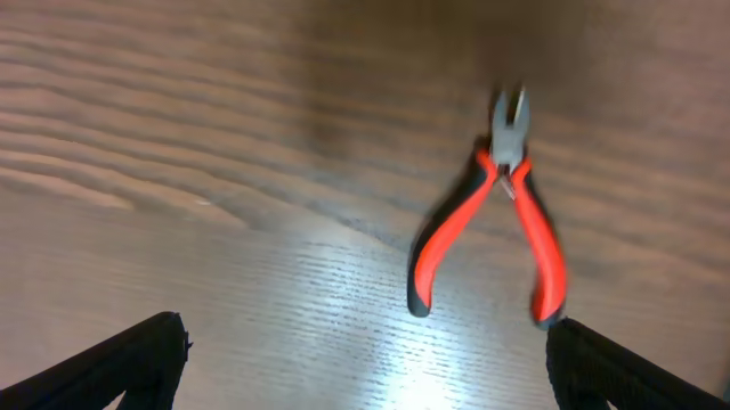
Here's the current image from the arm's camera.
- Give me the side offset to the handle at pixel [449, 218], measured from the fingertips. Give it in centimeters.
- Right 3.8 cm
